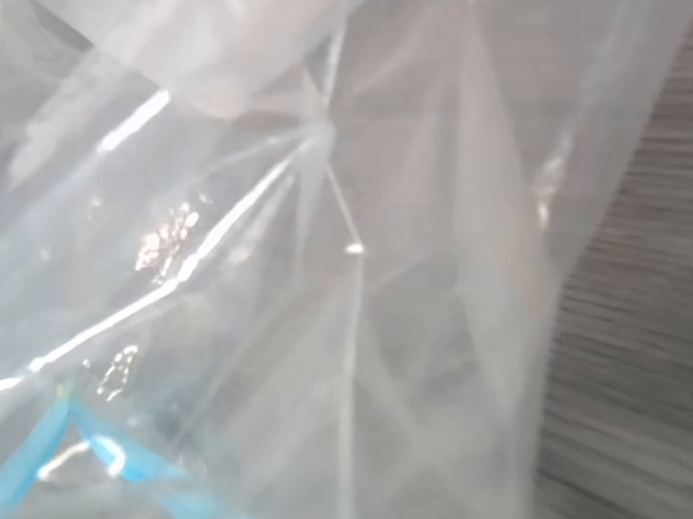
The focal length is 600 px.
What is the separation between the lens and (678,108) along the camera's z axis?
0.405 ft

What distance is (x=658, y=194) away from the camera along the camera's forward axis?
12.4cm

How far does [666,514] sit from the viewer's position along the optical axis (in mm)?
118

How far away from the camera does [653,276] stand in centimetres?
12.3

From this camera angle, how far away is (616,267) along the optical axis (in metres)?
0.13

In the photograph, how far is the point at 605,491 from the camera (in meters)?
0.12

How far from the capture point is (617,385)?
0.409ft
